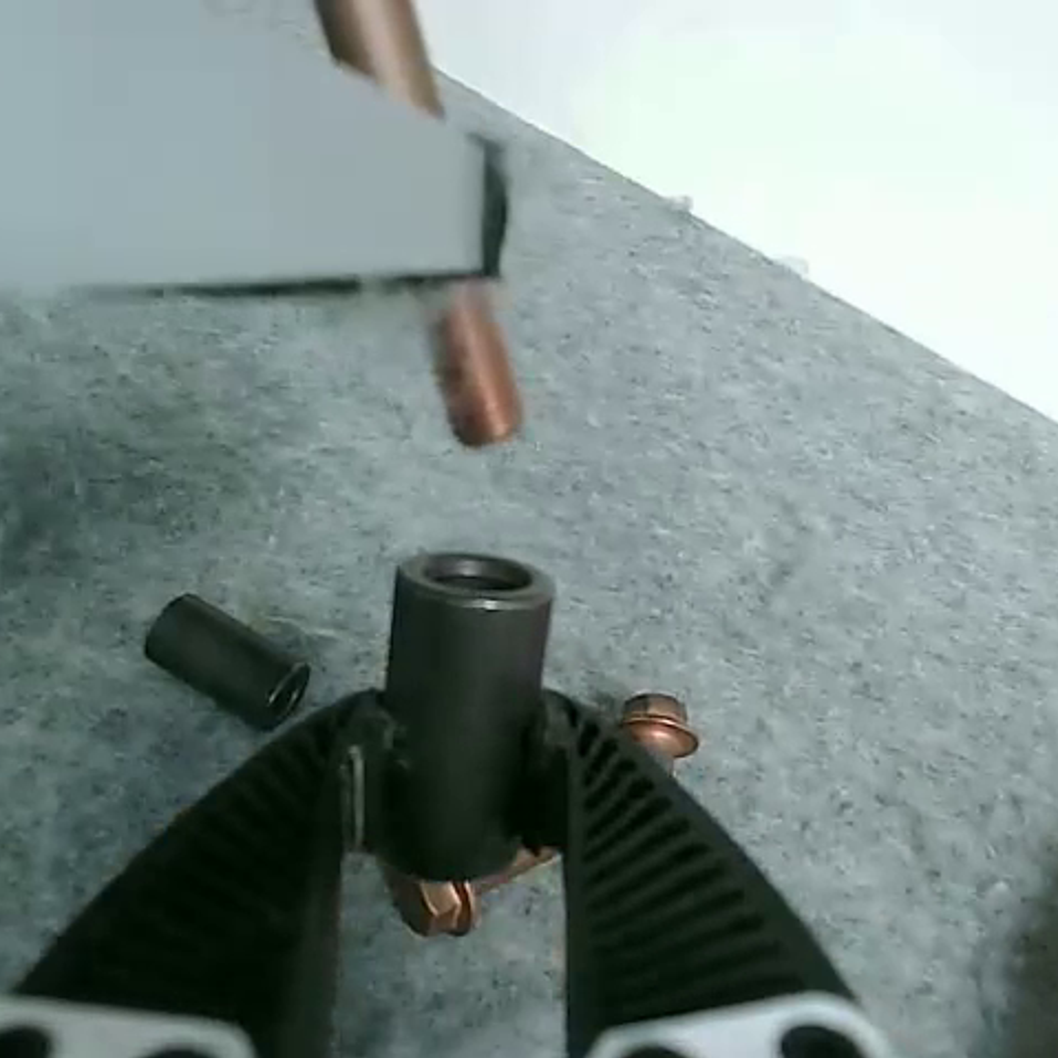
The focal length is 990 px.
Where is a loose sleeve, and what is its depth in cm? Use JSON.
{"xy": [221, 659], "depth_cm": 22.0}
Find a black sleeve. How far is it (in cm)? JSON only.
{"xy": [471, 665], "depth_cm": 11.5}
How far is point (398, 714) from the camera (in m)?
0.120
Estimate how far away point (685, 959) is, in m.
0.082
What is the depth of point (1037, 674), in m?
0.304
